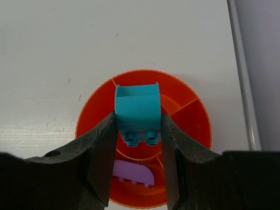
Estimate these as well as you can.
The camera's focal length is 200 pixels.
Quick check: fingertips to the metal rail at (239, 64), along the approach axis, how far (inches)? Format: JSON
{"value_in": 7.2}
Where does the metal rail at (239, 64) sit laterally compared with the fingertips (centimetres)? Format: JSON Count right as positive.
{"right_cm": 17.1}
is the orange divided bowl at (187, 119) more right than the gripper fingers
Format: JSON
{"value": true}
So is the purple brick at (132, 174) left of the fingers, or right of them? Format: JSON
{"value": "left"}
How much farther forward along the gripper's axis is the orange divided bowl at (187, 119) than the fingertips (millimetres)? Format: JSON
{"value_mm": 46}
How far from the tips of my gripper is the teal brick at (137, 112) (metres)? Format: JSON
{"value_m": 0.010}
